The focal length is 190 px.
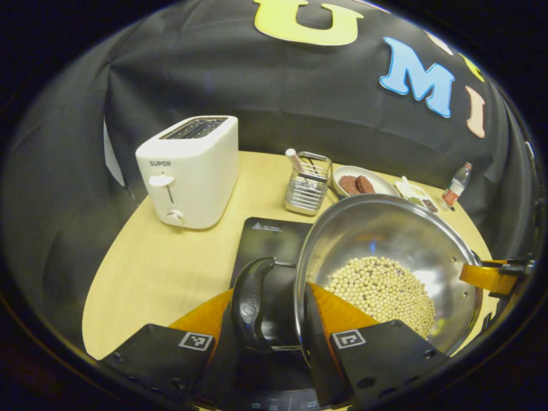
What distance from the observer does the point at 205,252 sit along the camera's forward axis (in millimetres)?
258

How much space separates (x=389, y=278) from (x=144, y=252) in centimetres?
37.8

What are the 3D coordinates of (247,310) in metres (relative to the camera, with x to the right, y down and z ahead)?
(-0.016, 0.073, 0.094)

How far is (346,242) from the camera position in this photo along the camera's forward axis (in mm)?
222

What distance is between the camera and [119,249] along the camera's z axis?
0.223 metres

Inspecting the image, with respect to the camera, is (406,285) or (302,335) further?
(406,285)

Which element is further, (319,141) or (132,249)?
(319,141)

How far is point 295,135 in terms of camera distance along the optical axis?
1.490 ft

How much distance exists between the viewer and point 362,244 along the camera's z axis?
231 mm

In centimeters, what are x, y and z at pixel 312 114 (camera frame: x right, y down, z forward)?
(9.8, -25.9, 39.9)

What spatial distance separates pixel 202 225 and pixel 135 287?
163 mm

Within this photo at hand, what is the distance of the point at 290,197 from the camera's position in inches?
12.26

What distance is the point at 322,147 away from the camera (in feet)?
1.523

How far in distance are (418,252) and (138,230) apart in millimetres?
483

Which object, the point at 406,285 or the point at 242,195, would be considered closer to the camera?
the point at 406,285

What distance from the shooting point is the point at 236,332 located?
0.079 m

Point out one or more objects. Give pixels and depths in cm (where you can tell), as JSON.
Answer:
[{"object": "black side handle", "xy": [251, 308], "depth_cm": 9.5}, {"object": "black induction cooktop", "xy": [269, 237]}, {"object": "white toaster", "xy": [189, 170], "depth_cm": 19.6}, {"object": "wire basket", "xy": [308, 185]}, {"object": "steel pot", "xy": [389, 239], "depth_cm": 23.2}]

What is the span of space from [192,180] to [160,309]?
20.5 centimetres
